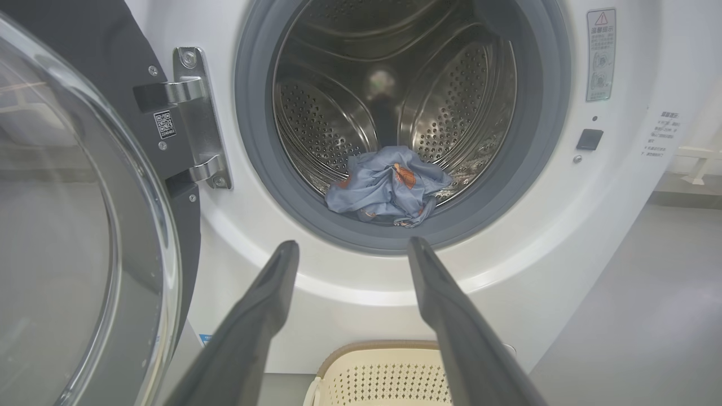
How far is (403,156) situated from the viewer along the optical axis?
37.2 cm

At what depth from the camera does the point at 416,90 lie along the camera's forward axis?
0.594 metres

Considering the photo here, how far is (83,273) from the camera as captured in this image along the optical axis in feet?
0.562

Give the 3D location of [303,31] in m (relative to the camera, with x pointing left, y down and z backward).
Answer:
(0.119, -0.365, -0.531)

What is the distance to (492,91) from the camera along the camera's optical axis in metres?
0.578

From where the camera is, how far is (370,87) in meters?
0.596

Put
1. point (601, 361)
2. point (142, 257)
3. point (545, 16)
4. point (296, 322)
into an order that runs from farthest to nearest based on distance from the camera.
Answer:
point (601, 361)
point (296, 322)
point (545, 16)
point (142, 257)

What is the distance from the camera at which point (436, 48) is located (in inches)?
21.68

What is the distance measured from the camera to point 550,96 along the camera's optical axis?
26.4 centimetres

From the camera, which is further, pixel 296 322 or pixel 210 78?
pixel 296 322

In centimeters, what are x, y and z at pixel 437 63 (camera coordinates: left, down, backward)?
(-15.4, -32.0, -56.5)

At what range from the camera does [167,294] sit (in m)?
0.158

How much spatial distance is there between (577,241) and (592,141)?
0.407ft

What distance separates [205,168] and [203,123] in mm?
45

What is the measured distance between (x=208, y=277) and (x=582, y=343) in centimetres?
76.8

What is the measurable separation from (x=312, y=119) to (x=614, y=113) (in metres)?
0.539

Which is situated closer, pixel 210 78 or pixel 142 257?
pixel 142 257
